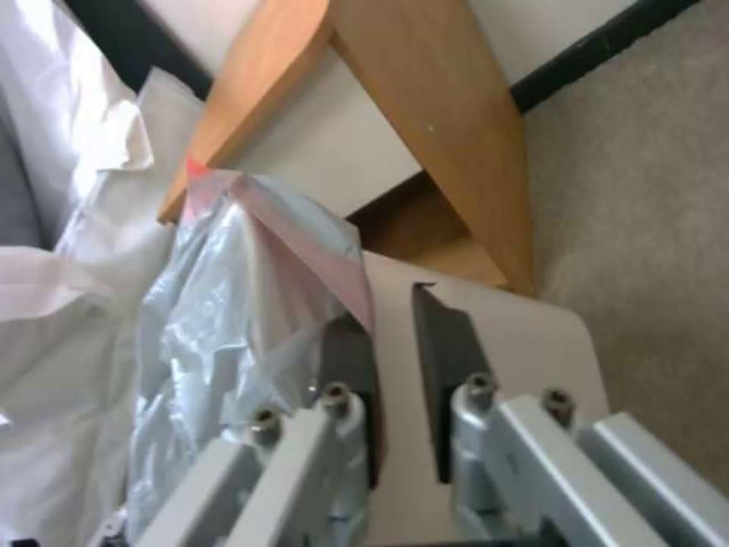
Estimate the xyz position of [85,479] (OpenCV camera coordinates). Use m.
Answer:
(-0.343, 0.188, 0.444)

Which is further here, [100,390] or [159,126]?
[159,126]

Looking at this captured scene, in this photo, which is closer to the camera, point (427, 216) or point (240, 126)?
point (240, 126)

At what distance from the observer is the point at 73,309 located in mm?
428

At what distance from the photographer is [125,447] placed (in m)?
0.476

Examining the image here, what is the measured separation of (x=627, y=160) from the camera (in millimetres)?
543

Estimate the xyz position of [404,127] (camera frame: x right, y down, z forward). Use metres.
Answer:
(0.040, -0.114, 0.379)

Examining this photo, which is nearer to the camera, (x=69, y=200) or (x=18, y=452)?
(x=18, y=452)

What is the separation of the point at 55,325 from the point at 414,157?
43.5cm

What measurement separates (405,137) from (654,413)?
376 millimetres

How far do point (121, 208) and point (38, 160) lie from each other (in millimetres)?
177

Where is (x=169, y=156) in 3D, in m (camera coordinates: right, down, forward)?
(-0.351, -0.159, 0.655)

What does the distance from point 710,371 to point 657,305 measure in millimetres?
75

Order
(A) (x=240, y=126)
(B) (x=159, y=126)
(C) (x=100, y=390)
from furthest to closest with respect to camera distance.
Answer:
(B) (x=159, y=126) → (C) (x=100, y=390) → (A) (x=240, y=126)

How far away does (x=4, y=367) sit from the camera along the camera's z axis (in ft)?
1.287

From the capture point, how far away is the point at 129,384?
0.492m

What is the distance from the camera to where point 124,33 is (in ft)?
2.246

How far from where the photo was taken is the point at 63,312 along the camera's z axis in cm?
41.9

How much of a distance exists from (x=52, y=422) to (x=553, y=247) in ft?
2.324

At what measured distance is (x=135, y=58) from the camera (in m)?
0.702

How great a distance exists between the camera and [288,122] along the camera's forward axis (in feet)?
1.287

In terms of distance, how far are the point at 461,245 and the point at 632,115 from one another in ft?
0.970

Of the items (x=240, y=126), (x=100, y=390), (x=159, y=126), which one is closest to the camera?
(x=240, y=126)
